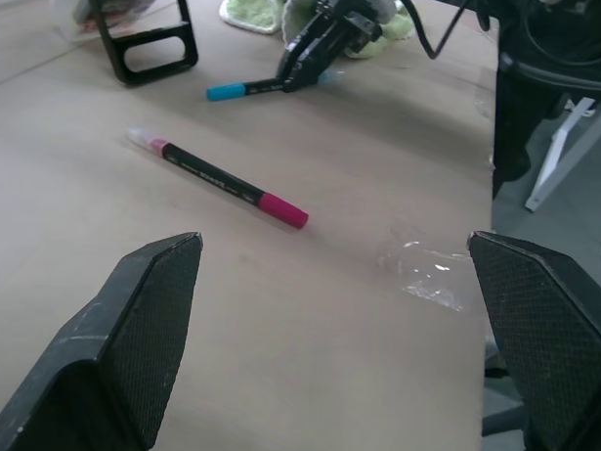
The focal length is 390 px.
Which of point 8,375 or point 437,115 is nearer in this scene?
point 8,375

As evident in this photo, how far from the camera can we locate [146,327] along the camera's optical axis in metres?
0.068

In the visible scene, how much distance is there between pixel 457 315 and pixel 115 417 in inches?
7.50

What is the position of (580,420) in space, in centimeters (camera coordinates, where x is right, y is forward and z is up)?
(4.5, 6.0, -3.1)

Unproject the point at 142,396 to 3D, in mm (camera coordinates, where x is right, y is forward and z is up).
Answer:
(-28, 66, -30)

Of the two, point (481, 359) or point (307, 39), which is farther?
point (307, 39)

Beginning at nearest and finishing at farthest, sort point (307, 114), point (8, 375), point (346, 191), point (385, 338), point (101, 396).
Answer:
point (101, 396), point (8, 375), point (385, 338), point (346, 191), point (307, 114)

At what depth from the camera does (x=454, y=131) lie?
35.1cm

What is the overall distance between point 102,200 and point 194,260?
15.7 centimetres

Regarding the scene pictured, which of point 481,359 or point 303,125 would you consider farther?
point 303,125

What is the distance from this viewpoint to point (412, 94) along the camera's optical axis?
1.275 feet

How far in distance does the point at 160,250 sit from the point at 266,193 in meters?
0.162

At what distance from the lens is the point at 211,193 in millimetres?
243

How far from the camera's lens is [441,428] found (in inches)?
6.57

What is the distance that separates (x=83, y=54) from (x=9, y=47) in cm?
5.3

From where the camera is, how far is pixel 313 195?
257 millimetres

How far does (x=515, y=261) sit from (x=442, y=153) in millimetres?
261

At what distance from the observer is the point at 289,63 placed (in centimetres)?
34.8

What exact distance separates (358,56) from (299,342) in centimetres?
34.5

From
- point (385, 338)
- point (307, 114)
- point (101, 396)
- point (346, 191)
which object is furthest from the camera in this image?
point (307, 114)

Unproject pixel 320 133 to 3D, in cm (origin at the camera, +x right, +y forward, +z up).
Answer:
(1.6, 31.0, 7.4)

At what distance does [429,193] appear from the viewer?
27.9 cm

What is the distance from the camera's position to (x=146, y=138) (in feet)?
0.867
